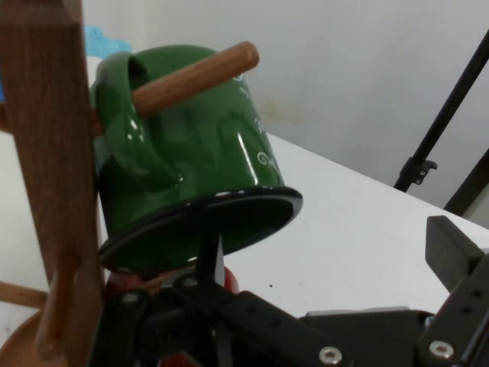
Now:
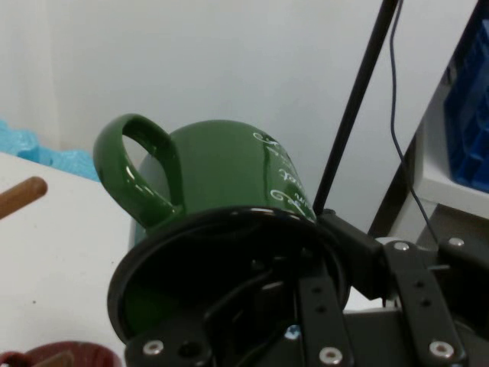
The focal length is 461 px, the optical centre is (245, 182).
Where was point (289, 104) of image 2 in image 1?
[393, 43]
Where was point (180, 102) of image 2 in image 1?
[273, 31]
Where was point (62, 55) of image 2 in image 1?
out of view
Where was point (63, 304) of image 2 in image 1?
hidden
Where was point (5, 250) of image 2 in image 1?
hidden
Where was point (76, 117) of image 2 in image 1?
[163, 39]
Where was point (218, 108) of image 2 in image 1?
[312, 41]
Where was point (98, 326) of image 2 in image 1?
hidden
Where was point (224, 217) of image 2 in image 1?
moved
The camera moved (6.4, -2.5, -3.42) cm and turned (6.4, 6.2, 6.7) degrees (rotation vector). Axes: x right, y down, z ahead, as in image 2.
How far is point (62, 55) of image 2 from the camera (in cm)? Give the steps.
Match in image 1: out of view, so can't triangulate
Depth by eye ≈ 100.9 cm
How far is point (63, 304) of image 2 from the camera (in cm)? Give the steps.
Match in image 1: hidden, so can't triangulate
Depth by eye ≈ 49.7 cm
